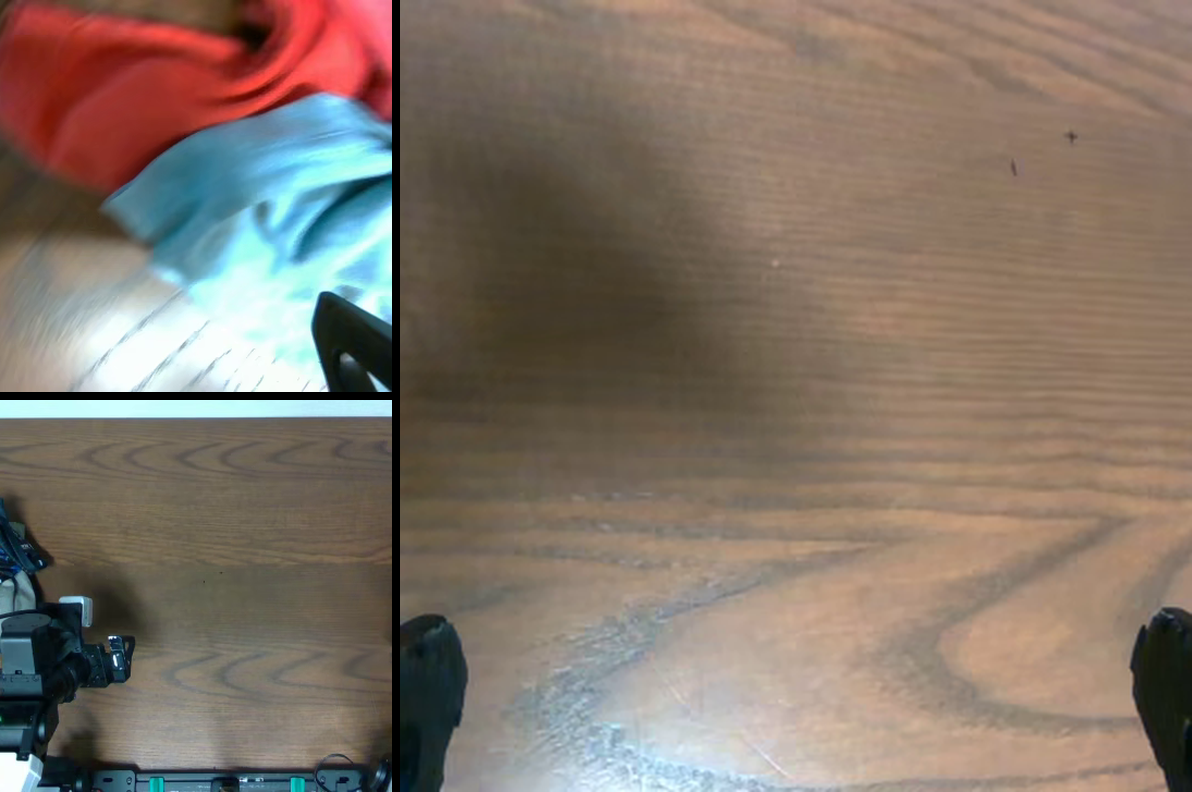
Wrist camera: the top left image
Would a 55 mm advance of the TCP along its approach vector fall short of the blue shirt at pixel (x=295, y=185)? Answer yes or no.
No

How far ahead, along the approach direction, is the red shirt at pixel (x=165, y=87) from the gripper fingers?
4.9 cm.

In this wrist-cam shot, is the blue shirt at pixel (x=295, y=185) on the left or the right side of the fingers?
Right, I think.

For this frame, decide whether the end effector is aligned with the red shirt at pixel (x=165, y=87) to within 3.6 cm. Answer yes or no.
No

